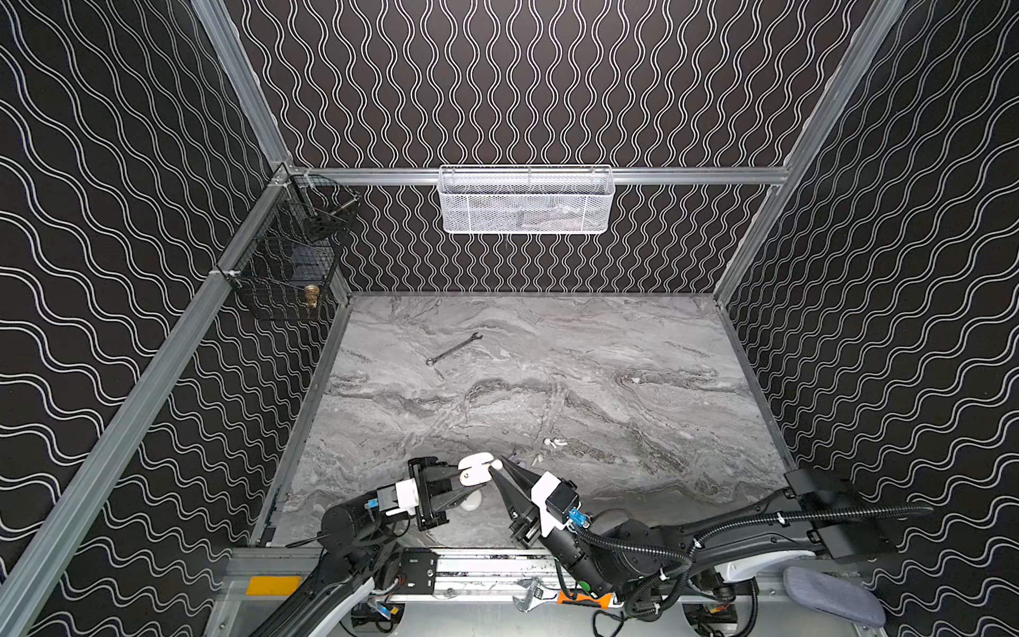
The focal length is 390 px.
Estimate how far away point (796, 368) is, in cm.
92.6
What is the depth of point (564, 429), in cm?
94.9
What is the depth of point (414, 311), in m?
1.188
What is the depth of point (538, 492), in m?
0.448
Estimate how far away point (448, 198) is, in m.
0.870
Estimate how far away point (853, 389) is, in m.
0.756
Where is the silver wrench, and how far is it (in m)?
(428, 361), 1.070 m
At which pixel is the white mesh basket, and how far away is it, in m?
(497, 198), 0.611 m
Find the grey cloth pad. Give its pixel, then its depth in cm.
(837, 595), 71.4 cm
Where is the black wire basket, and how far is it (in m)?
(291, 262), 0.927 m
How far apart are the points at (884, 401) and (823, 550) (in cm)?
44.1
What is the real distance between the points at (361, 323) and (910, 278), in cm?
120.5
